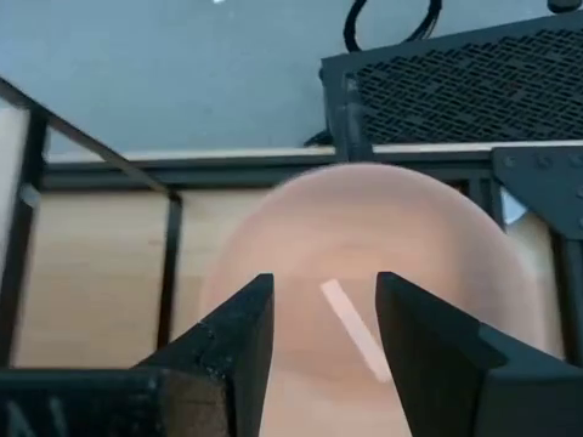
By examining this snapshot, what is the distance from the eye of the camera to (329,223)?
26.1cm

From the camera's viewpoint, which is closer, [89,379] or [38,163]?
[89,379]

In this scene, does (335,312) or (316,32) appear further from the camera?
(316,32)

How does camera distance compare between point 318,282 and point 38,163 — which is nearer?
point 38,163

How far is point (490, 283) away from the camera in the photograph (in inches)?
8.53

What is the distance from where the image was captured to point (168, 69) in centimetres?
114.6

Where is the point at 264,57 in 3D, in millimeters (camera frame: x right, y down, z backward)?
(-78, -461, -1123)

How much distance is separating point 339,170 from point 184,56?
1.09m

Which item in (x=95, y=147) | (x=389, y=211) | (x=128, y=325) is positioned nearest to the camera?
(x=95, y=147)

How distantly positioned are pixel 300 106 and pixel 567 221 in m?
0.91

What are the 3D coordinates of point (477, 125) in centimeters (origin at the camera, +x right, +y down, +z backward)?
(26.5, -13.2, -55.8)

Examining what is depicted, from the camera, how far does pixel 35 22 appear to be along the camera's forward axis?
123.9cm

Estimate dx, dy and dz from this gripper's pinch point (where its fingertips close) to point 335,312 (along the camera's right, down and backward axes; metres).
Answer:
(0.020, 0.043, -0.150)

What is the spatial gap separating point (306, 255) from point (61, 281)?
7.30 inches

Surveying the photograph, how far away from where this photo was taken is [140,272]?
0.28 m

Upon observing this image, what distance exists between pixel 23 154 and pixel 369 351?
0.21 meters

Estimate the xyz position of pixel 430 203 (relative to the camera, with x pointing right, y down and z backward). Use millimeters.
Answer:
(78, -9, -220)

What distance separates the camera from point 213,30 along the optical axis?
1159 mm

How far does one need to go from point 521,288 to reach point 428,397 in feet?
0.49

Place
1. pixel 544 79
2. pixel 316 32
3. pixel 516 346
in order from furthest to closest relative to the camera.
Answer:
pixel 316 32 → pixel 544 79 → pixel 516 346

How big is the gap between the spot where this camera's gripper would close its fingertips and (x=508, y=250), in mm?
135

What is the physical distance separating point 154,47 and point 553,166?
3.884 ft

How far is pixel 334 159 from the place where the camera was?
0.904 feet

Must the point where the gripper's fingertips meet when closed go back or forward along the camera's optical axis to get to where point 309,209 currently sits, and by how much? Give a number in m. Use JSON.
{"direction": "forward", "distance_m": 0.144}

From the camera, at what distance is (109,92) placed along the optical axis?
1151 millimetres

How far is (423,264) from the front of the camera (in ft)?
0.84

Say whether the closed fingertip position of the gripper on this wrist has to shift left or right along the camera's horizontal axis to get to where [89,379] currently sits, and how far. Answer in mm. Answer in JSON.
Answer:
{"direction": "left", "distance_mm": 27}
